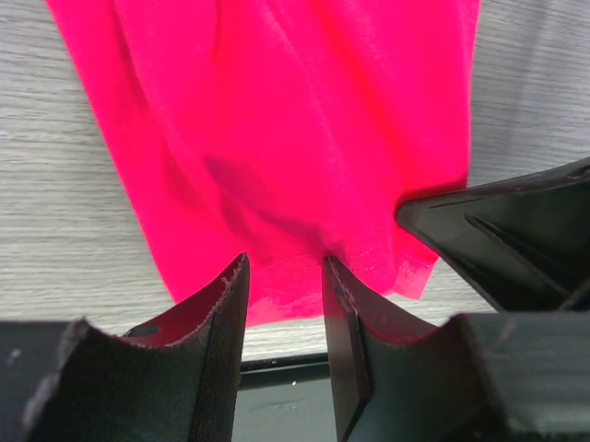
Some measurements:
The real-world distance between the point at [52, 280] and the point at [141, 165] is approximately 0.066 m.
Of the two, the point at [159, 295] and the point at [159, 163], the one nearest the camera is the point at [159, 163].
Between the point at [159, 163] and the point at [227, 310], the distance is 0.074 m.
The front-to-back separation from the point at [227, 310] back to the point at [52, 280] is 0.056 m.
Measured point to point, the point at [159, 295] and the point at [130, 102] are 0.086 m apart.
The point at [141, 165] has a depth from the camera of 0.142 m.
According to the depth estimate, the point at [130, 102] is 0.134 m from the camera.
